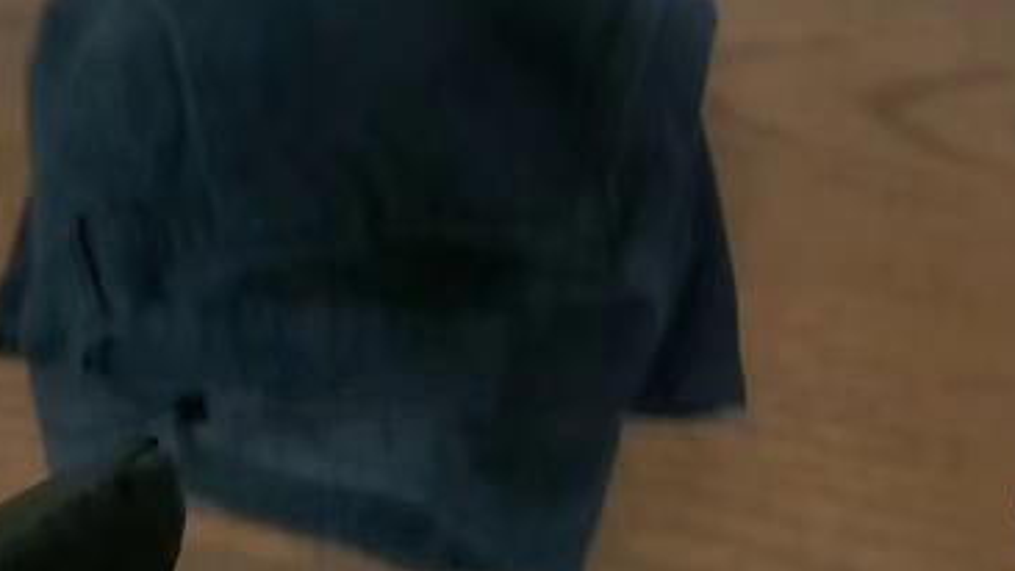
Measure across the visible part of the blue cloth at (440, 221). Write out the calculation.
Actual span ≈ 29.2 cm
Endpoints: (31, 172), (728, 256)
Apparent span = √((728 - 31)² + (256 - 172)²) = 702 px
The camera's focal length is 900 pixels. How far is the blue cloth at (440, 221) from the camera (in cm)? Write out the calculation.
Distance = focal length · actual span / apparent span = 900 · 29.2 / 702 = 37.4 cm
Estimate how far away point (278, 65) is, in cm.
37.9
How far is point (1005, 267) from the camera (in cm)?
47.1
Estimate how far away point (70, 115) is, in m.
0.335
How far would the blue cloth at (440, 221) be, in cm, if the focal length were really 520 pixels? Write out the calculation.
Distance = focal length · actual span / apparent span = 520 · 29.2 / 702 = 21.6 cm
